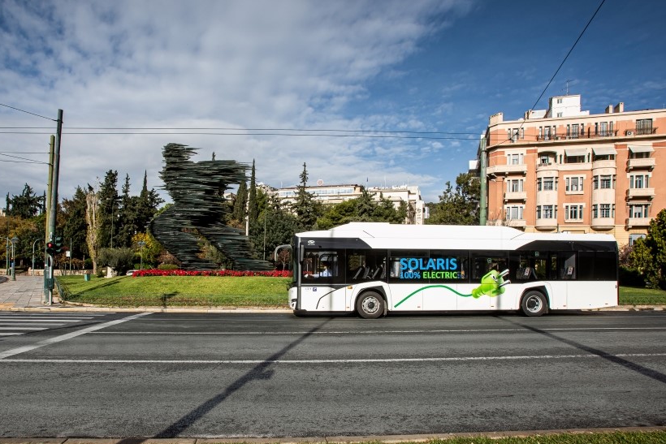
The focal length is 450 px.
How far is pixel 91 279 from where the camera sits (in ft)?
120

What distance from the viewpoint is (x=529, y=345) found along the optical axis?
35.6 feet

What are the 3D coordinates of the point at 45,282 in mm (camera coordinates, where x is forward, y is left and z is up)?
(20299, 13466, -2821)

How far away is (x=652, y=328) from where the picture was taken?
14041mm

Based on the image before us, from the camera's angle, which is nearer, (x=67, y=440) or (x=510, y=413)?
(x=67, y=440)

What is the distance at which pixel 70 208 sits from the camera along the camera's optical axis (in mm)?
74062

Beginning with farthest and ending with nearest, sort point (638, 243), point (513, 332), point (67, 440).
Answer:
point (638, 243)
point (513, 332)
point (67, 440)

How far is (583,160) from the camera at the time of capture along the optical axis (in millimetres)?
48202

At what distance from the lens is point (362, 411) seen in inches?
232

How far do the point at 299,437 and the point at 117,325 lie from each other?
1144 centimetres

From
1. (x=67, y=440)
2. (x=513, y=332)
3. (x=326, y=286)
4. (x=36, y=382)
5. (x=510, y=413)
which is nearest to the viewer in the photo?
(x=67, y=440)

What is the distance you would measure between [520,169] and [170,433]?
49398 mm

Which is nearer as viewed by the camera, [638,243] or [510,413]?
[510,413]

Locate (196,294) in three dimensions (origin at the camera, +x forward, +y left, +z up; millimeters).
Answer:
(23761, 7373, -3926)

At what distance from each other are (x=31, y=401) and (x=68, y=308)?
15.5 meters

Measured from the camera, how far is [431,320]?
52.7ft

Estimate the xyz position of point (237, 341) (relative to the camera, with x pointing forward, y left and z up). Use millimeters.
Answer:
(11095, 2419, -3022)

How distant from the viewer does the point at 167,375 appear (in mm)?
7565

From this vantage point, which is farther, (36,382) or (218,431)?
(36,382)

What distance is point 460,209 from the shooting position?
181ft

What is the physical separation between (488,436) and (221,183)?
26044 millimetres

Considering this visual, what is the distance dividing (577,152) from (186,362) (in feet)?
162

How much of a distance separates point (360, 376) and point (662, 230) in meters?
33.4
